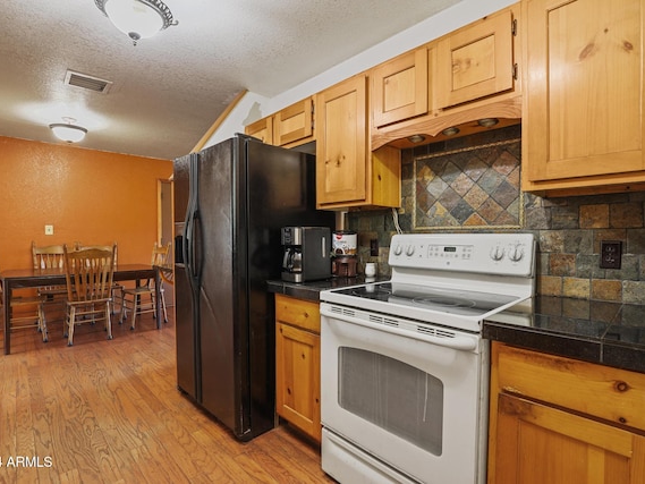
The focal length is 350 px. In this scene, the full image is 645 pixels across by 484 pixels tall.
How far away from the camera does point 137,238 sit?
550cm

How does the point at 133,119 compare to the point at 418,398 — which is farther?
the point at 133,119

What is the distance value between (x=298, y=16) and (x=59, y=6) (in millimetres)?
1264

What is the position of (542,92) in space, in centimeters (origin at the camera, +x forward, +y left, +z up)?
(129, -82, 56)

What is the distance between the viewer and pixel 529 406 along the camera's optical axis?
1032 mm

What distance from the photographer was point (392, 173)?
81.6 inches

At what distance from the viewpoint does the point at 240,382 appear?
1941 mm

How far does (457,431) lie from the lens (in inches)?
45.3

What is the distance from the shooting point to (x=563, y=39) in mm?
1231

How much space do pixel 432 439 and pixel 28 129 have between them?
5.18 m

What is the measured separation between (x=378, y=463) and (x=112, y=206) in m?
5.25

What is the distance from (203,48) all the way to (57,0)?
750 millimetres

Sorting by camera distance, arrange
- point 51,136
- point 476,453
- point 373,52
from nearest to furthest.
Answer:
point 476,453 → point 373,52 → point 51,136

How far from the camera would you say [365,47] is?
7.53 feet

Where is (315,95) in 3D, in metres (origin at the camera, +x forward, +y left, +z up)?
(2.24, 0.04, 0.94)

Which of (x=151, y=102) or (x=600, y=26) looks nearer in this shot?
(x=600, y=26)

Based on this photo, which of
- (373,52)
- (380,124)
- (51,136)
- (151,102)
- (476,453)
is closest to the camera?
(476,453)

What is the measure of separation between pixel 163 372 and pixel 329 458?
1.88 m

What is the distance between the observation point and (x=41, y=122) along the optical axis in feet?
12.8

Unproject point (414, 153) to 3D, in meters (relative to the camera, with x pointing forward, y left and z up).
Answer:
(2.06, -0.55, 0.52)

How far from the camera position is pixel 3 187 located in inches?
176

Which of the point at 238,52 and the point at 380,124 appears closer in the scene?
the point at 380,124

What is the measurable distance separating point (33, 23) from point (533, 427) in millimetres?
3092
